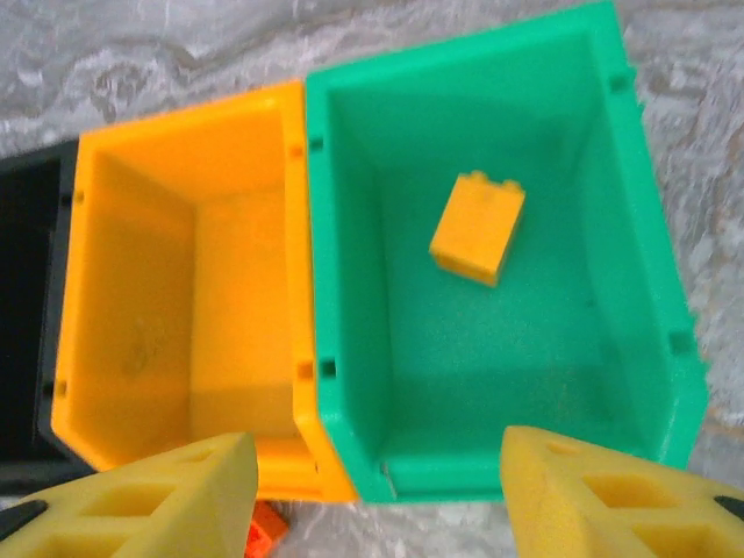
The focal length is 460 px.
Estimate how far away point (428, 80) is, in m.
0.18
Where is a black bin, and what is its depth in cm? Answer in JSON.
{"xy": [29, 291], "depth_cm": 29.8}
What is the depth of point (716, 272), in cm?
20.3
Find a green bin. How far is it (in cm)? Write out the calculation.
Location: (628, 231)
Edge pixels: (316, 311), (665, 228)
Span in the image = √((665 − 316)² + (311 − 228)²) = 359 px
Physical span ≈ 11.8 cm
Depth = focal length × physical span / span in the image = 460 × 11.8 / 359 = 15.1 cm
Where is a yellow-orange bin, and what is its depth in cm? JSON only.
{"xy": [186, 291], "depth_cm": 26.8}
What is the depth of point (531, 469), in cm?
7.7
